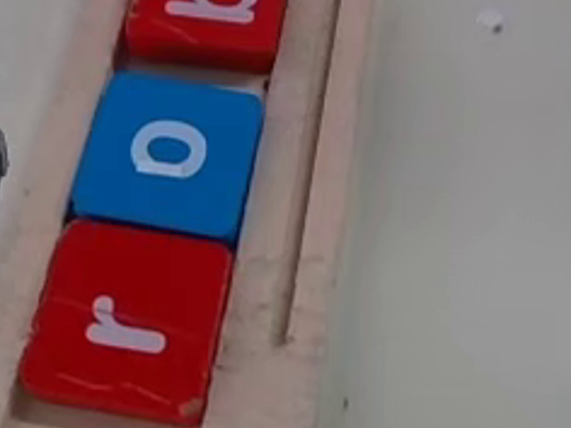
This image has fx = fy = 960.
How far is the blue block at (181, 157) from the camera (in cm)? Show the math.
Physical size ≈ 3.1 cm
Edge pixels: (87, 140), (251, 171)
Size in the image = √((251 − 87)² + (171 − 140)²) = 167 px
Depth = focal length × physical size ÷ size in the image = 960 × 3.1 ÷ 167 = 17.8 cm
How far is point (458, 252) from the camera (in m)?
0.175
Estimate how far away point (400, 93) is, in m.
0.193
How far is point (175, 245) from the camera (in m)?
0.168
